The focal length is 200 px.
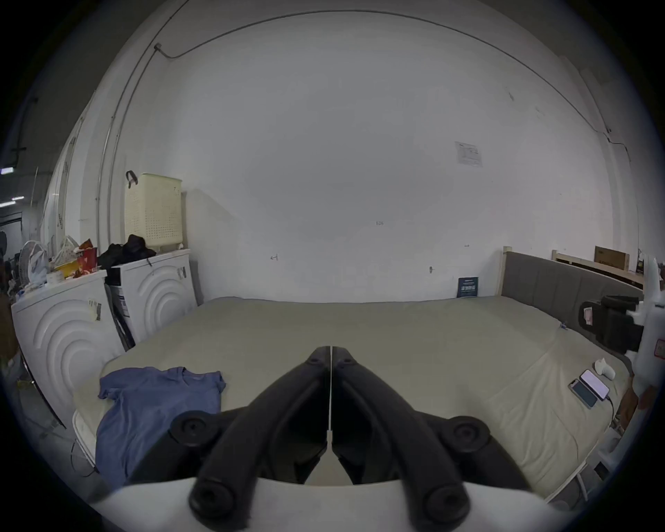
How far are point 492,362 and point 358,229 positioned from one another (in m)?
0.926

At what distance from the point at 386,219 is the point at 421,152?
50.2 cm

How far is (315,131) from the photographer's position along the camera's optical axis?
1012 mm

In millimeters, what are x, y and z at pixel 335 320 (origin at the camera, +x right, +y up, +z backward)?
(13, -251, -900)

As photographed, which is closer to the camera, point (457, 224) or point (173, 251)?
point (173, 251)

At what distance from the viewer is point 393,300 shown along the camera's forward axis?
1179mm

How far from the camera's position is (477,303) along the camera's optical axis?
951 mm

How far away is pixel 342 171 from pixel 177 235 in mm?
1153

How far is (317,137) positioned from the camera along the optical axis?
102.0 centimetres

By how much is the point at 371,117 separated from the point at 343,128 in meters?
0.197

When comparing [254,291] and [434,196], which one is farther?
[254,291]

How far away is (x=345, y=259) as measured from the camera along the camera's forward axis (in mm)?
1144

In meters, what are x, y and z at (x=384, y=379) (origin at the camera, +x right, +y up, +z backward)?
(0.149, -0.322, -0.491)

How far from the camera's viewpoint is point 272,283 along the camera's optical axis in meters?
1.196

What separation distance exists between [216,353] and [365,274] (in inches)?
34.61

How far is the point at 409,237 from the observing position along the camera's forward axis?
1103 millimetres

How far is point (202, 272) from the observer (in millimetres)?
1213

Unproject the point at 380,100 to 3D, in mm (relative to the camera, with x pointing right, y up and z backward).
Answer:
(308, 1072, -944)

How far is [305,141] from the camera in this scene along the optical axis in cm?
102.8

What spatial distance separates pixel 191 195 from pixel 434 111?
1.788 m
